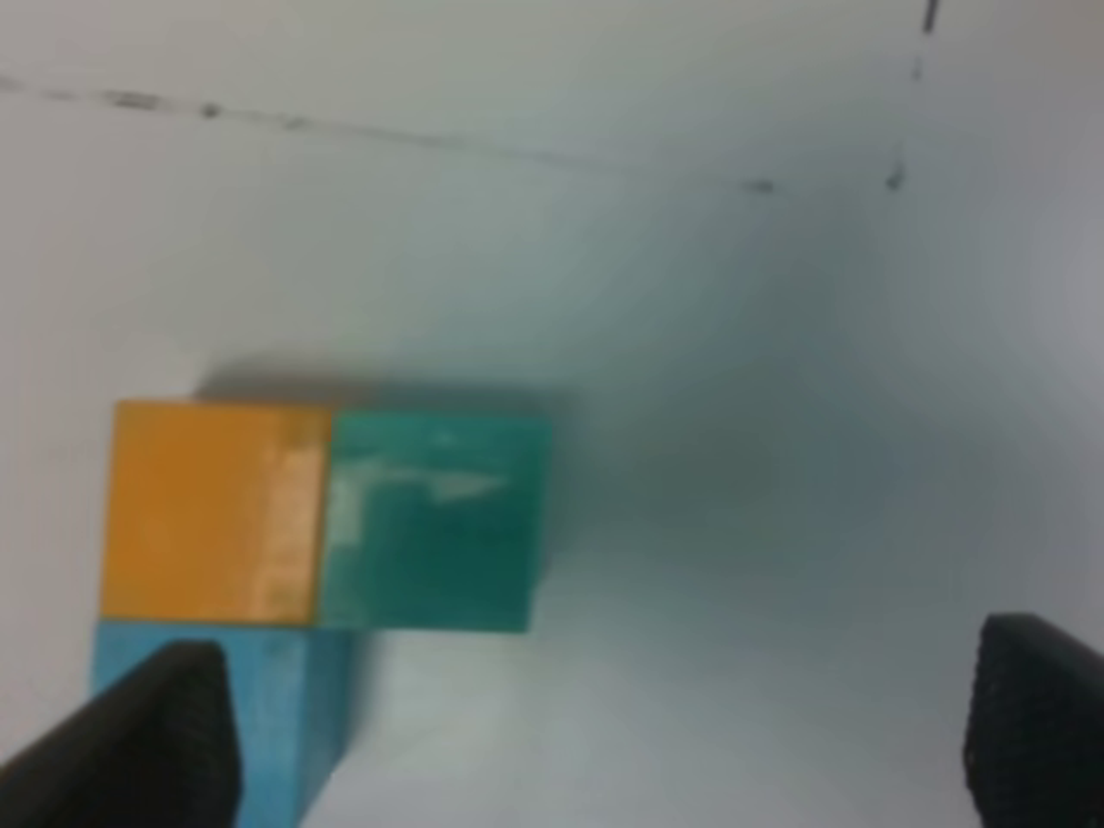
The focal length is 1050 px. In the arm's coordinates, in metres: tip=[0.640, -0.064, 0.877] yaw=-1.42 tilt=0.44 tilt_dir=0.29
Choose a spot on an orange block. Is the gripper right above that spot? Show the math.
Orange block: pixel (214, 511)
Where the gripper would land: (581, 568)
Offset right in the image ≈ -0.066 m
Offset up in the image ≈ 0.015 m
Image right, in the arm's axes = (cos(yaw), sin(yaw)) = (cos(-1.42), sin(-1.42)) = (0.150, -0.989)
Image up, in the arm's axes = (-sin(yaw), cos(yaw)) = (0.989, 0.150)
Move = offset right · image right + offset up · image up = -0.066 · (0.150, -0.989) + 0.015 · (0.989, 0.150) = (0.005, 0.068) m
Goal = tip + move = (0.640, -0.064) + (0.005, 0.068) = (0.645, 0.004) m
Distance to move = √(0.005² + 0.068²) = 0.068 m
Lined up (within 0.02 m)? 0.068 ≥ 0.02, so no
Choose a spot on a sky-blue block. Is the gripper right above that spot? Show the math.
Sky-blue block: pixel (269, 711)
Where the gripper would land: (581, 568)
Offset right in the image ≈ -0.057 m
Offset up in the image ≈ -0.022 m
Image right, in the arm's axes = (cos(yaw), sin(yaw)) = (cos(-1.42), sin(-1.42)) = (0.150, -0.989)
Image up, in the arm's axes = (-sin(yaw), cos(yaw)) = (0.989, 0.150)
Move = offset right · image right + offset up · image up = -0.057 · (0.150, -0.989) + (-0.022) · (0.989, 0.150) = (-0.030, 0.053) m
Goal = tip + move = (0.640, -0.064) + (-0.030, 0.053) = (0.610, -0.011) m
Distance to move = √((-0.030)² + 0.053²) = 0.061 m
Lined up (within 0.02 m)? 0.061 ≥ 0.02, so no
